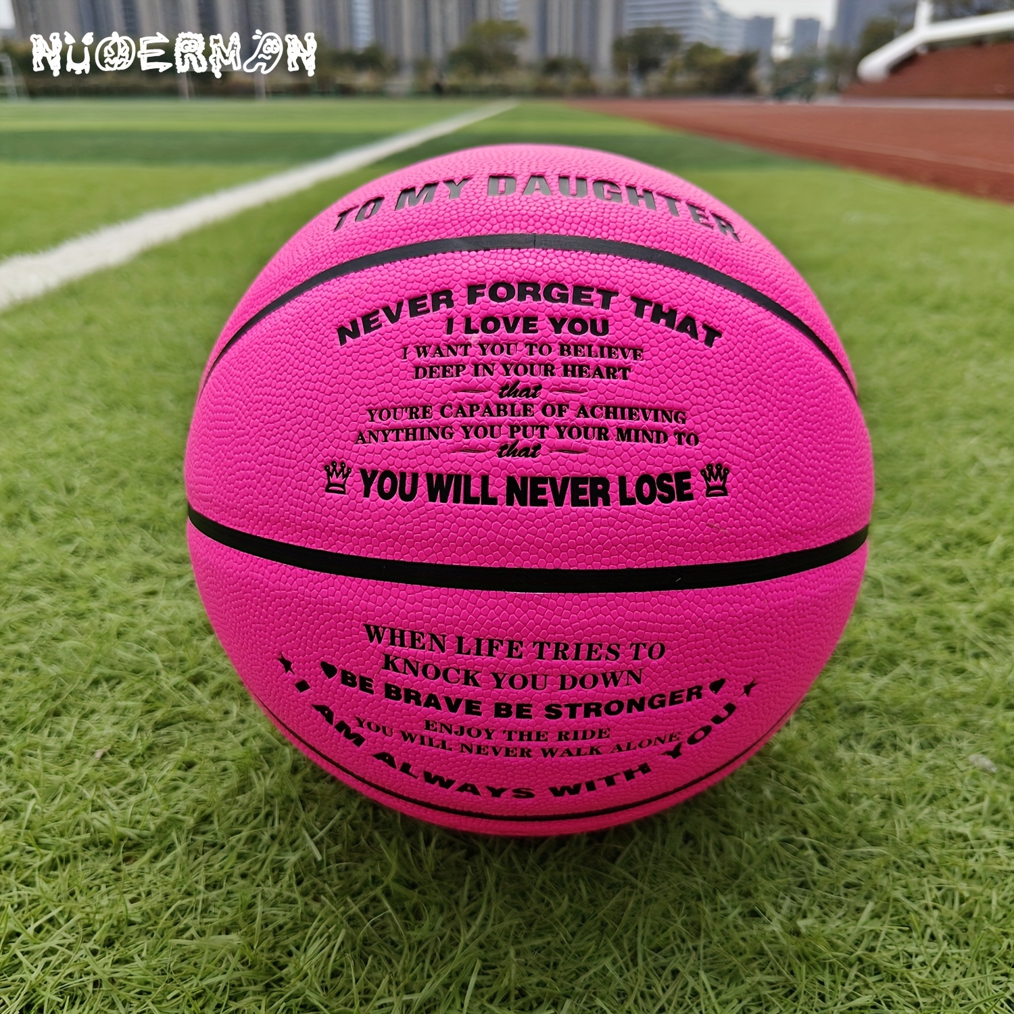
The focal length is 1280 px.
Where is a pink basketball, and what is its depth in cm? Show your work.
Location: (530, 490)
Edge pixels: (525, 829), (530, 145)
Size in the image = sqrt((530 - 525)^2 + (829 - 145)^2) = 684 px
Real size ≈ 23.8 cm
Depth = focal length * real size / size in the image = 1280 * 23.8 / 684 = 44.5 cm
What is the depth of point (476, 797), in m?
0.453
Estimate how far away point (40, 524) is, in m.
0.551
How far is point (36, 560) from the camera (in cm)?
53.7
